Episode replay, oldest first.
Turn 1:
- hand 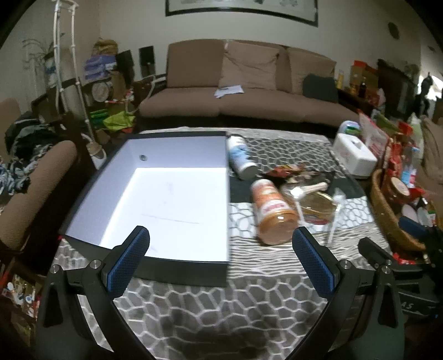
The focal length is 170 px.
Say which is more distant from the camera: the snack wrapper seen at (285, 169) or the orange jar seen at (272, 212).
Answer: the snack wrapper
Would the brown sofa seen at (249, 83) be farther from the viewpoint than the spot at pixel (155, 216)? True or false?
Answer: true
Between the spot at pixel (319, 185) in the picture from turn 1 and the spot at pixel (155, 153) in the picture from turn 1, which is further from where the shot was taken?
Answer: the spot at pixel (155, 153) in the picture from turn 1
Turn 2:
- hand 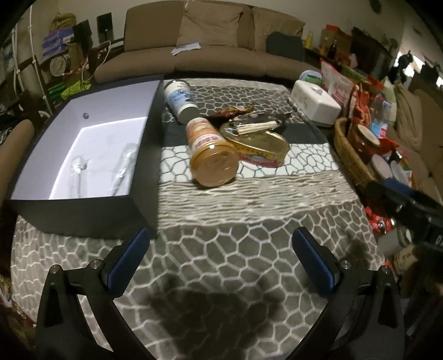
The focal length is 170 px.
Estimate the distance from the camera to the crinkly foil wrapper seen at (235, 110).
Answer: 382 mm
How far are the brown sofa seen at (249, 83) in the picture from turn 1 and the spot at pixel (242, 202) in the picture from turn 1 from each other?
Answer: 1337 mm
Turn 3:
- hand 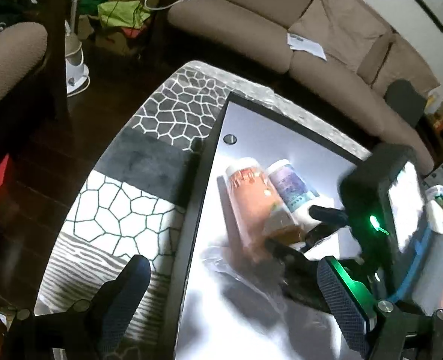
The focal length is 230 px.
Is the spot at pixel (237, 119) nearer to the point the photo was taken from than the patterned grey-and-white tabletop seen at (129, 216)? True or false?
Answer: false
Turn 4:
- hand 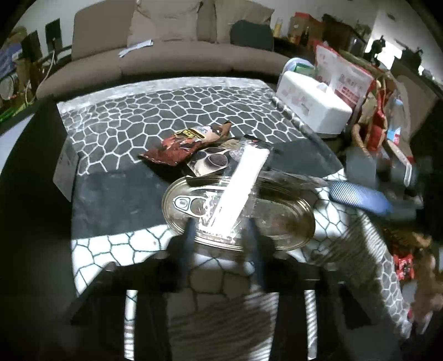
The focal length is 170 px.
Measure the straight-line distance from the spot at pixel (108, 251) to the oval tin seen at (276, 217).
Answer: 174 mm
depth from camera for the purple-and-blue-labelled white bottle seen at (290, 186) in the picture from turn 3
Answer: 309 mm
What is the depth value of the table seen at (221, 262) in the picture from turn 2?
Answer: 220 mm
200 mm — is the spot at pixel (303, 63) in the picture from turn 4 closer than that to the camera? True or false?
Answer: false
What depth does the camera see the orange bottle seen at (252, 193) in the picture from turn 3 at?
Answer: 272 mm
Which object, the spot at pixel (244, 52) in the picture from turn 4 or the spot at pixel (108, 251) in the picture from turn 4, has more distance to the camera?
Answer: the spot at pixel (244, 52) in the picture from turn 4
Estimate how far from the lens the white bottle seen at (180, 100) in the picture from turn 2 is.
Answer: 375 mm
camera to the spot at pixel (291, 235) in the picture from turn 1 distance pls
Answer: 298 mm
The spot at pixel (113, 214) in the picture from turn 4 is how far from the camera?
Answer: 164 mm
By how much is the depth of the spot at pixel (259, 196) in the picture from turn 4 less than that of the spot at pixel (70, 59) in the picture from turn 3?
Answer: 584 mm
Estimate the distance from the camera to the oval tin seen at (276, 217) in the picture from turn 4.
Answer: 152 mm
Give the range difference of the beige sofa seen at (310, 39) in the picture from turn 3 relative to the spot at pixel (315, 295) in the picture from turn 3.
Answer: 996 mm
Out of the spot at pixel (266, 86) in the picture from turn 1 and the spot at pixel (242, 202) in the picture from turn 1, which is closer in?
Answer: the spot at pixel (242, 202) in the picture from turn 1
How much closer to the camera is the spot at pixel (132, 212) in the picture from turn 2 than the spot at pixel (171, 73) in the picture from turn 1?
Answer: 1275 mm
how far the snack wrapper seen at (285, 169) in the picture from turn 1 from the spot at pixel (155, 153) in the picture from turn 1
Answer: 365 mm
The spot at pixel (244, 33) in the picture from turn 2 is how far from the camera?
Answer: 1133 mm
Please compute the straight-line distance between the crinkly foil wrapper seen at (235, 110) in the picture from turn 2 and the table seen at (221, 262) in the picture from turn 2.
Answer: 325 mm
